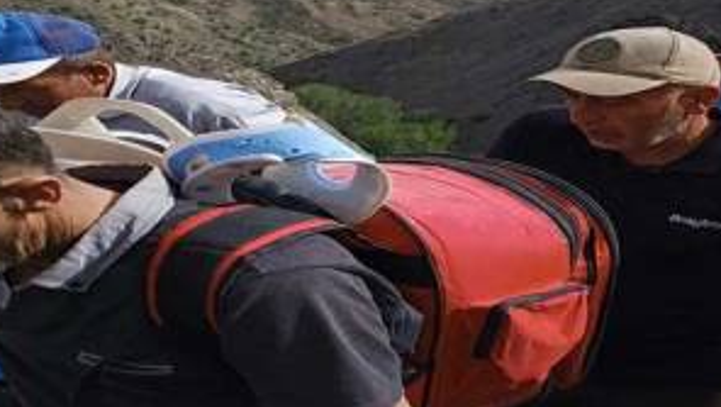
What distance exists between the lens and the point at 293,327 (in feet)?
5.22

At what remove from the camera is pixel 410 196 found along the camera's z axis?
1998 mm

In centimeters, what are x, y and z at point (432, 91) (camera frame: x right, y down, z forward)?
(179, -279, 3157)

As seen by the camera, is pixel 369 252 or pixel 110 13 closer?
pixel 369 252

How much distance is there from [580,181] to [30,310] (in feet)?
4.39

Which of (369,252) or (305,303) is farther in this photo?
(369,252)

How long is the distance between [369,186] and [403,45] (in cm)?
3446

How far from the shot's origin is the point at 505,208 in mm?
2072

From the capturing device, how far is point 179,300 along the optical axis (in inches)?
65.8

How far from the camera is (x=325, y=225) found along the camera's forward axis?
67.9 inches

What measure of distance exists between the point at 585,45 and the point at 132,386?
1.29 metres

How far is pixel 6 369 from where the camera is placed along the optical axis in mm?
1983

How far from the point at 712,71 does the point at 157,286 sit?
1369 millimetres

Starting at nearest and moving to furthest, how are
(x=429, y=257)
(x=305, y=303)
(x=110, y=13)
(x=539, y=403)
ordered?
1. (x=305, y=303)
2. (x=429, y=257)
3. (x=539, y=403)
4. (x=110, y=13)

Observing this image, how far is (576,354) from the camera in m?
2.19

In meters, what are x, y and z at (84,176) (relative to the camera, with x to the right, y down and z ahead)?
(-0.39, -0.04, 1.91)

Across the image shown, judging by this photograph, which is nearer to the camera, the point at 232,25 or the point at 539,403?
the point at 539,403

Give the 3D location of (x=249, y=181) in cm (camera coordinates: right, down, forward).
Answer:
(-16, -3, 189)

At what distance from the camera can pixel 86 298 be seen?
176 centimetres

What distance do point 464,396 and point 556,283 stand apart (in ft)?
0.77

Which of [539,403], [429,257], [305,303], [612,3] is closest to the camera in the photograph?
[305,303]

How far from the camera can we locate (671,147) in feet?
8.63

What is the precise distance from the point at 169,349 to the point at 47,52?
1966 mm
